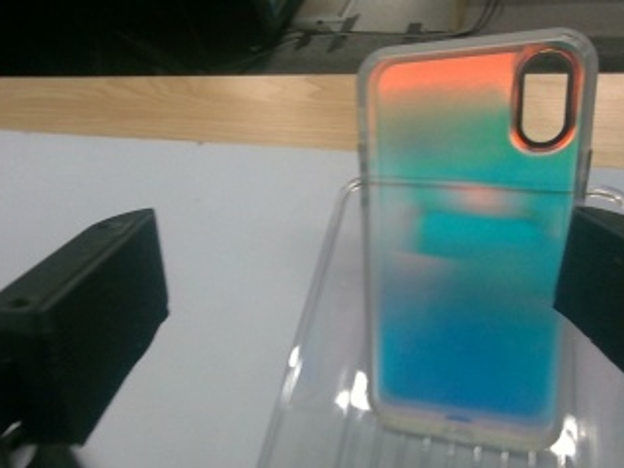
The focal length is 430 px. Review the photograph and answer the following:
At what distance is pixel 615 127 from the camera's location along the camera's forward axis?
0.832 feet

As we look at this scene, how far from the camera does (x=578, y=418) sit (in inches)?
6.32

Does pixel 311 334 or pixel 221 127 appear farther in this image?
pixel 221 127

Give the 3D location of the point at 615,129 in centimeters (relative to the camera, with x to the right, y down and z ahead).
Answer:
(18.9, -6.5, 25.3)

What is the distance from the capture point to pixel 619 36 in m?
1.132

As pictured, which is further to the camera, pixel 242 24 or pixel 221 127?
pixel 242 24

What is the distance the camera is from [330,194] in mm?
264

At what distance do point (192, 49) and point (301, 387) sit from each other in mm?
1452

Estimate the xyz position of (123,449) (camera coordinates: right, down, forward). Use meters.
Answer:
(-0.093, 0.107, 0.213)

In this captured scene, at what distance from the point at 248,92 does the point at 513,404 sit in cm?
32.3

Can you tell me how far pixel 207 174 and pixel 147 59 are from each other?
1.425m

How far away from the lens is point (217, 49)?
1.457 m

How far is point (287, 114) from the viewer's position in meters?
0.349

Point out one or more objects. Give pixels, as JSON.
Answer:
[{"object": "iridescent teal-and-orange phone case", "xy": [468, 273]}, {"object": "clear plastic tray", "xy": [312, 369]}]

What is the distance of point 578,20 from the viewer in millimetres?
1213

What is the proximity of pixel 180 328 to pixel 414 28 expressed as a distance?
4.852ft

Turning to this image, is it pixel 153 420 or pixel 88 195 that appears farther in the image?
pixel 88 195

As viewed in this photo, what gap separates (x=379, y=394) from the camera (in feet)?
0.600
